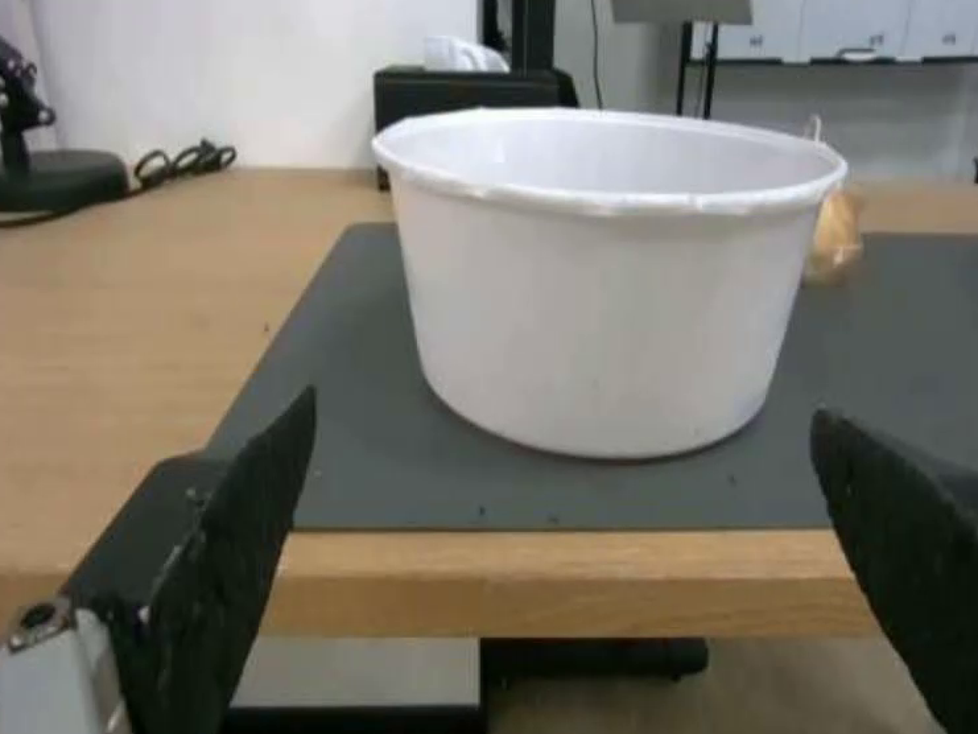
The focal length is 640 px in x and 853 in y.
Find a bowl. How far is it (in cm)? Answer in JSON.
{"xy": [607, 273], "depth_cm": 24.5}
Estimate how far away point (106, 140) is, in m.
0.820
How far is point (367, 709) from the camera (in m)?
1.155
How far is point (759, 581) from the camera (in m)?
0.243
